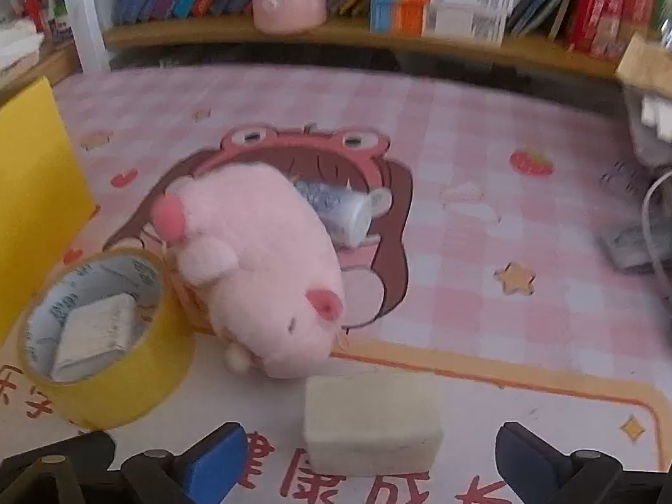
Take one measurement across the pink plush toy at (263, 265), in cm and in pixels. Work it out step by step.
Real span ≈ 6.4 cm
Edges: (204, 298), (326, 232)
Span in pixels = √((326 − 204)² + (298 − 232)²) = 139 px
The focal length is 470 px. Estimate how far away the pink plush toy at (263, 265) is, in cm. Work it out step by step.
Depth = focal length × real span / span in pixels = 470 × 6.4 / 139 = 21.6 cm
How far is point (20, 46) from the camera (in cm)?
36.4
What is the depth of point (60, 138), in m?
0.253
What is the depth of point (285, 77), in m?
0.454
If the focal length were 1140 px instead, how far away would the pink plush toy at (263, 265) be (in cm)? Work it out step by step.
Depth = focal length × real span / span in pixels = 1140 × 6.4 / 139 = 52.5 cm
